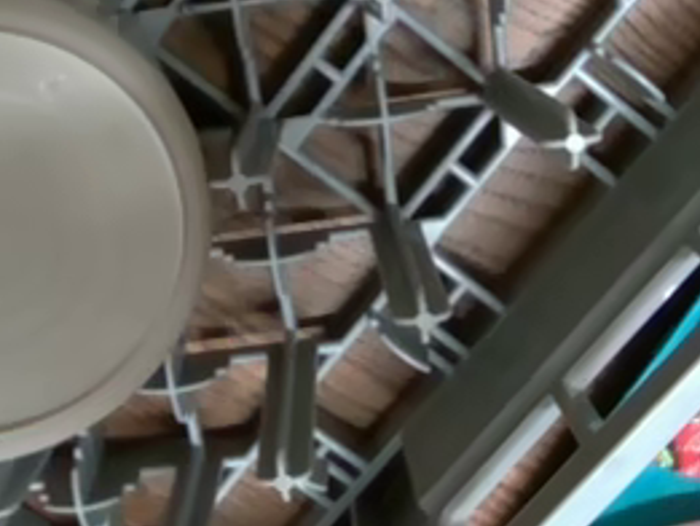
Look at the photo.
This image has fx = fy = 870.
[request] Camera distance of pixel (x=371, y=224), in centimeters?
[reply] 27.5 centimeters, roughly.
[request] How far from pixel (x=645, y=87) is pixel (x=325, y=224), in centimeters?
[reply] I get 10.8 centimeters.
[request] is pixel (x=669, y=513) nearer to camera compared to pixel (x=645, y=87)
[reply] No
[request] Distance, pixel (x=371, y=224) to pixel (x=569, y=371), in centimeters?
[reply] ~7.6 centimeters
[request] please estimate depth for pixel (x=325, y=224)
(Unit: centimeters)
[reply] 27.8 centimeters or so.
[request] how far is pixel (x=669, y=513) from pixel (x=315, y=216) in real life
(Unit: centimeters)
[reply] Somewhere around 16.5 centimeters.
